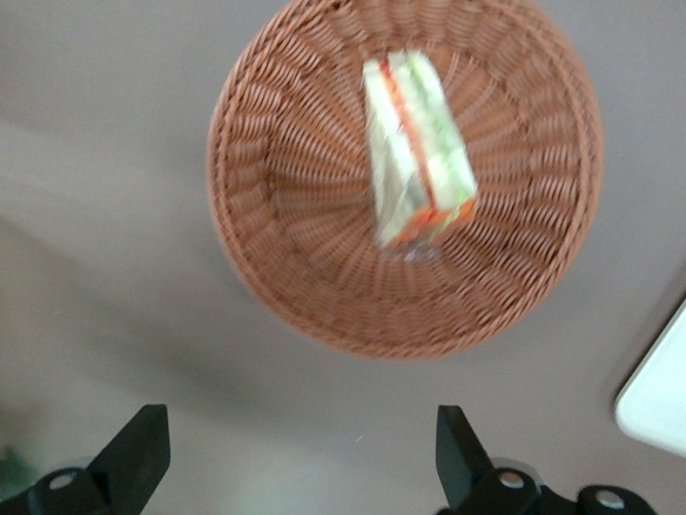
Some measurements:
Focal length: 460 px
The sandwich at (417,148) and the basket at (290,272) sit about 17 centimetres from each other.
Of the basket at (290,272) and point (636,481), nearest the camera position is the basket at (290,272).
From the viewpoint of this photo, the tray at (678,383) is 42 centimetres away.
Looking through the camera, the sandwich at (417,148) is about 29 centimetres away.
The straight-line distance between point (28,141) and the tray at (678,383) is 65 centimetres.
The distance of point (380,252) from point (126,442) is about 30 centimetres.
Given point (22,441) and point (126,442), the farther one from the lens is point (22,441).
